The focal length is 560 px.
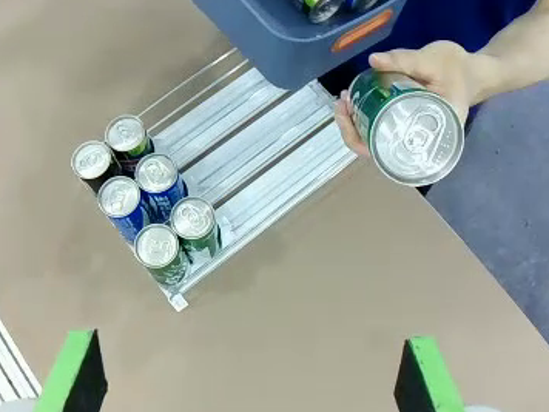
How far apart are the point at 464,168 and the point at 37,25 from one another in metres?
1.43

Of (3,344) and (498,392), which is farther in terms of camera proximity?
(3,344)

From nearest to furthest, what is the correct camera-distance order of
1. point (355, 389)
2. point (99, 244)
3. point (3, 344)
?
1. point (355, 389)
2. point (99, 244)
3. point (3, 344)

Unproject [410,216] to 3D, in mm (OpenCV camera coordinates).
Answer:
(198, 16, 790)

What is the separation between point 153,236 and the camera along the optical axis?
62.4cm

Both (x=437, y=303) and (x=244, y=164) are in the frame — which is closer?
(x=437, y=303)

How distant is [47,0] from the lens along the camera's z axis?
0.90 metres

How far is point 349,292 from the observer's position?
2.468 ft

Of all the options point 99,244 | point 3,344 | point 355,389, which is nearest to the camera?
point 355,389

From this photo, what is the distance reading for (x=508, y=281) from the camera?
1710 millimetres

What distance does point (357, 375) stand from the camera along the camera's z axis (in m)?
0.72

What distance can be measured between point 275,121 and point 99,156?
0.28m

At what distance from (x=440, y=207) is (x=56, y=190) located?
131.6 centimetres

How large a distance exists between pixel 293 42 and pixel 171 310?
0.41 m

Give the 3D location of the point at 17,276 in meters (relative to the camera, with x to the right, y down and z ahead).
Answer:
(-0.371, 0.105, 0.744)

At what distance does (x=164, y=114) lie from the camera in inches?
32.70

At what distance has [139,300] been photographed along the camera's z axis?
74.1 cm

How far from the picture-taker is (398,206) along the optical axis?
0.80m

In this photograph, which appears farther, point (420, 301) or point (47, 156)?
point (47, 156)

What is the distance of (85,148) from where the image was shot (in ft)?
2.21

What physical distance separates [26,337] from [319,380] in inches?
16.18

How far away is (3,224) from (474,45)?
73.8 centimetres

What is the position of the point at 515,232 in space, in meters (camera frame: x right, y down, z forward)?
(0.815, 0.091, 1.759)
